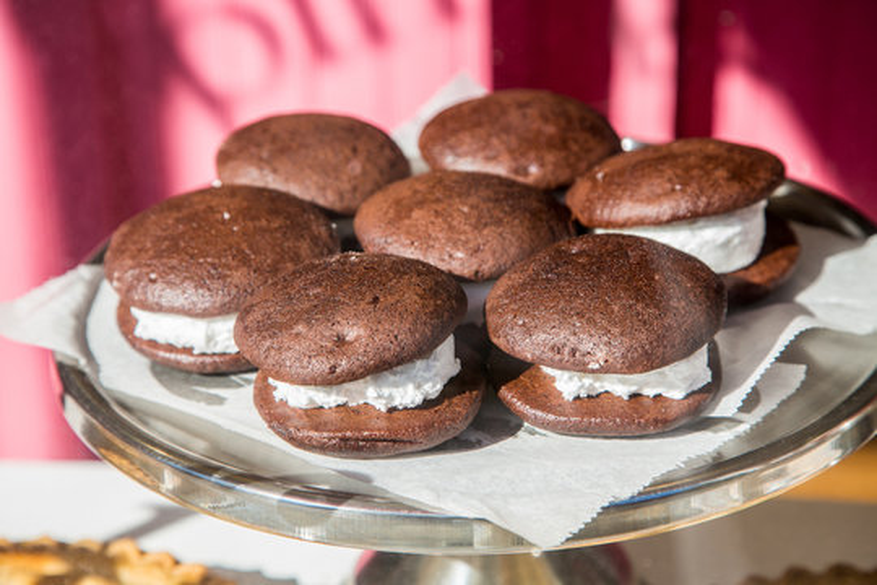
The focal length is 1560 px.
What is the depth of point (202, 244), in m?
0.624
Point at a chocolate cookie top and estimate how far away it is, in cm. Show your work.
Location: (606, 306)
Opposite edges: (486, 311), (725, 301)
Size in pixels = sqrt((725 - 486)^2 + (311 - 301)^2) = 239 px
Actual size: about 8.7 cm
Distance from the camera = focal length * actual size / size in pixels = 1560 * 8.7 / 239 = 56.8 cm
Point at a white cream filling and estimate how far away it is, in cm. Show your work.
Location: (380, 385)
Opposite edges: (276, 400), (458, 371)
Size in pixels = sqrt((458 - 276)^2 + (400 - 371)^2) = 184 px
Actual size: about 6.6 cm
Distance from the camera = focal length * actual size / size in pixels = 1560 * 6.6 / 184 = 56.0 cm
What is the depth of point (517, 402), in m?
0.569
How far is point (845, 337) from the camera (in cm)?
62.3
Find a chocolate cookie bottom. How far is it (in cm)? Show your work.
Location: (372, 421)
Opposite edges: (270, 428), (476, 411)
Size in pixels = sqrt((476 - 270)^2 + (428 - 411)^2) = 207 px
Actual size: about 7.3 cm
Distance from the camera = focal length * actual size / size in pixels = 1560 * 7.3 / 207 = 55.0 cm
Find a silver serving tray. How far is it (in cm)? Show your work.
Location: (427, 532)
Opposite edges: (83, 441), (876, 415)
Size in pixels = sqrt((876 - 83)^2 + (441 - 415)^2) = 793 px
Actual size: about 26.8 cm
Distance from the camera = focal length * actual size / size in pixels = 1560 * 26.8 / 793 = 52.7 cm
